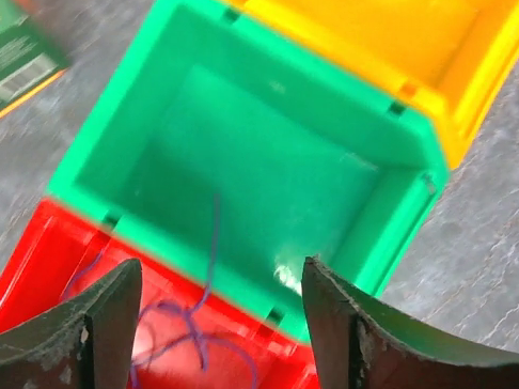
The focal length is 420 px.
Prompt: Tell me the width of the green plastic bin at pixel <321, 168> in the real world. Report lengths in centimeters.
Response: Roughly 11.7 centimeters.

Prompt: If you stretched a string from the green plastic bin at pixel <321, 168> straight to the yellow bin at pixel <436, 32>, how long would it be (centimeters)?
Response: About 11.4 centimeters.

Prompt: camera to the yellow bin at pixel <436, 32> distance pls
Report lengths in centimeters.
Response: It's 26.5 centimeters away.

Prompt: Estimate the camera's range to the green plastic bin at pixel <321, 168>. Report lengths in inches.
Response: 10.6 inches.

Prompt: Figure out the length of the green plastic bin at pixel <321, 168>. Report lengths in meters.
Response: Around 0.179 meters, longest side.

